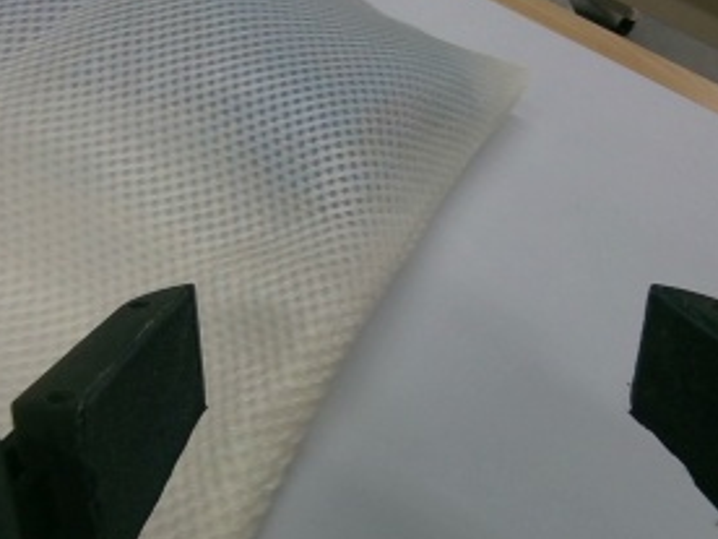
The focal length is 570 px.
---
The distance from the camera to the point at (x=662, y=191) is 25.8cm.
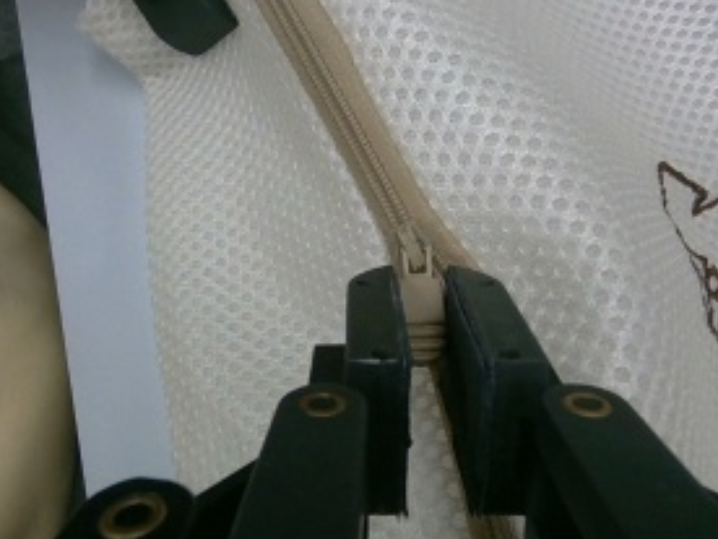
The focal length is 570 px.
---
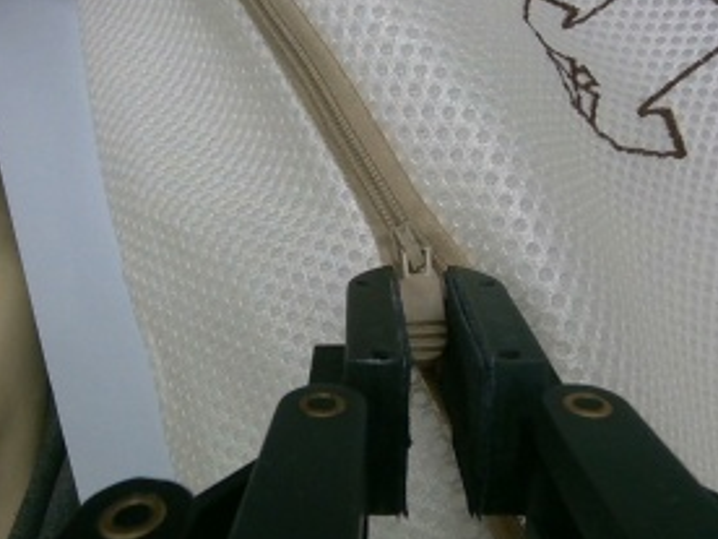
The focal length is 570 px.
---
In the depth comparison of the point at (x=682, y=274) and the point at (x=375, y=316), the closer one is the point at (x=375, y=316).
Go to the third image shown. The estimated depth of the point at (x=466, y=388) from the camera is 7.9cm.
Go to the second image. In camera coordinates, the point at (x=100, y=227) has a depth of 15.9cm.
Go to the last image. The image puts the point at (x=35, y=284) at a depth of 15.3cm.
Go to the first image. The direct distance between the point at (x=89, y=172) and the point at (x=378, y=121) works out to 9.4cm.
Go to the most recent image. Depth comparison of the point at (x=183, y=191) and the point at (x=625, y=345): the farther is the point at (x=183, y=191).
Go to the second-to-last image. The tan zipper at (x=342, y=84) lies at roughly 10.8cm from the camera.
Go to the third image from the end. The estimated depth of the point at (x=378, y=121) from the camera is 19.6cm.
